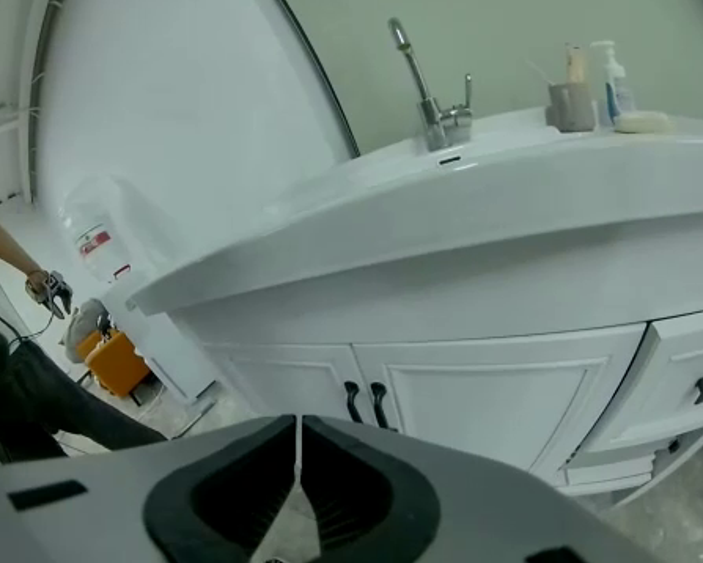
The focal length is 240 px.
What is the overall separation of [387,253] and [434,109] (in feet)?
1.53

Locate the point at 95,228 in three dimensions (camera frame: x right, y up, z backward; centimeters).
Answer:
(-131.6, 32.8, -80.0)

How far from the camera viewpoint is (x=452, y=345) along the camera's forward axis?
214 millimetres

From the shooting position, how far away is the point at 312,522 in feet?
1.69

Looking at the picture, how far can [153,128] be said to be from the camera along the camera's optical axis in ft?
2.21

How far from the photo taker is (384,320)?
0.719 feet

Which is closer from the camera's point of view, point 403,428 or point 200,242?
point 403,428

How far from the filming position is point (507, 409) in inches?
9.34

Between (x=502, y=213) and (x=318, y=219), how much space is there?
0.11 m

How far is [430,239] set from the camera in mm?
148

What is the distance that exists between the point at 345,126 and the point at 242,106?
31.4 centimetres

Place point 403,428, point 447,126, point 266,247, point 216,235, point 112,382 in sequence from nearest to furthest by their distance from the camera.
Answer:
point 266,247, point 403,428, point 447,126, point 216,235, point 112,382

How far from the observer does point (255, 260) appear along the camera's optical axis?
18.9 centimetres

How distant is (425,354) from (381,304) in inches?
2.88

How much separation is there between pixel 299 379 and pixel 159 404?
1650 mm

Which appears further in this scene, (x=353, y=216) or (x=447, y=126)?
(x=447, y=126)

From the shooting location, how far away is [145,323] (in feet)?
3.19

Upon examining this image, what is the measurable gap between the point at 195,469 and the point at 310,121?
0.72m

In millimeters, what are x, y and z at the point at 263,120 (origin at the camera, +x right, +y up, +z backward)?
(-233, 477, -596)

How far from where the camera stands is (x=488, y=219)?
13.3 cm

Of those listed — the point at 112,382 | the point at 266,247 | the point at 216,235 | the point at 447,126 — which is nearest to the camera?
the point at 266,247

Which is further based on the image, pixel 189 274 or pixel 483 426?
pixel 483 426

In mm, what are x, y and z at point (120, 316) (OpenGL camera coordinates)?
(-1199, -162, -871)
